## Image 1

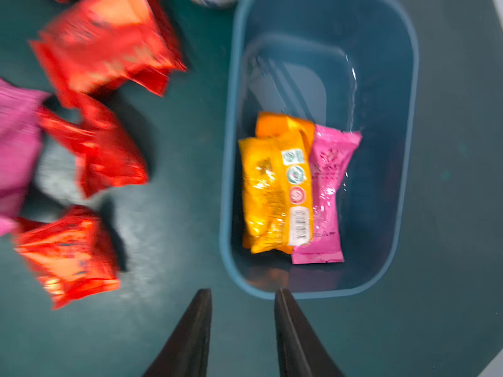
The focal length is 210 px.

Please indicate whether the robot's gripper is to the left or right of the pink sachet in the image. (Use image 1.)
left
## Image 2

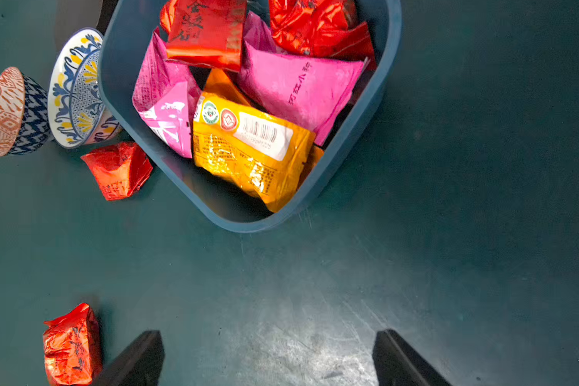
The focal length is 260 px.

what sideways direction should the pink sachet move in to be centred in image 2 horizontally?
right
